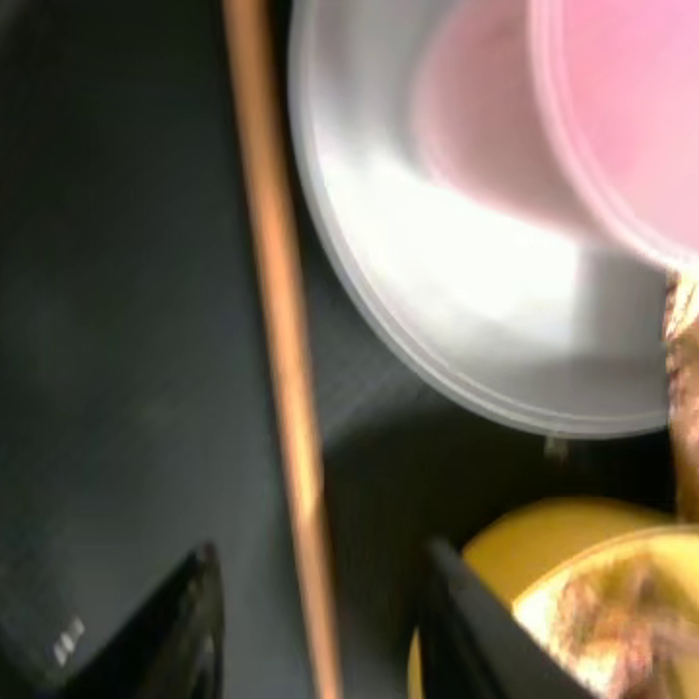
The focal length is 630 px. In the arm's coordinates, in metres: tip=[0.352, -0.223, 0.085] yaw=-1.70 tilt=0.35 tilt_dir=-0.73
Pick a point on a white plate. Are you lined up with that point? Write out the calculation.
White plate: at (515, 313)
Going straight down, the gripper lands at: (257, 416)
Gap right in the picture ≈ 0.078 m
Gap up in the picture ≈ 0.029 m
Picture right, in the arm's axes = (cos(yaw), sin(yaw)) = (cos(-1.70), sin(-1.70)) = (-0.129, -0.992)
Picture up, in the arm's axes = (-sin(yaw), cos(yaw)) = (0.992, -0.129)
Move = gap right × picture right + gap up × picture up = 0.078 × (-0.129, -0.992) + 0.029 × (0.992, -0.129) = (0.019, -0.081) m
New position = tip + move = (0.352, -0.223) + (0.019, -0.081) = (0.371, -0.304) m
Distance to move = √(0.019² + (-0.081)²) = 0.083 m
Lined up (within 0.02 m)? 0.083 ≥ 0.02, so no
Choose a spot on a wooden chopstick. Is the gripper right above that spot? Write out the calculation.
Wooden chopstick: at (253, 70)
Going straight down, the gripper lands at: (257, 416)
Gap right in the picture ≈ -0.001 m
Gap up in the picture ≈ 0.093 m
Picture right, in the arm's axes = (cos(yaw), sin(yaw)) = (cos(-1.70), sin(-1.70)) = (-0.129, -0.992)
Picture up, in the arm's axes = (-sin(yaw), cos(yaw)) = (0.992, -0.129)
Move = gap right × picture right + gap up × picture up = -0.001 × (-0.129, -0.992) + 0.093 × (0.992, -0.129) = (0.092, -0.011) m
New position = tip + move = (0.352, -0.223) + (0.092, -0.011) = (0.444, -0.234) m
Distance to move = √(0.092² + (-0.011)²) = 0.093 m
Lined up (within 0.02 m)? 0.093 ≥ 0.02, so no
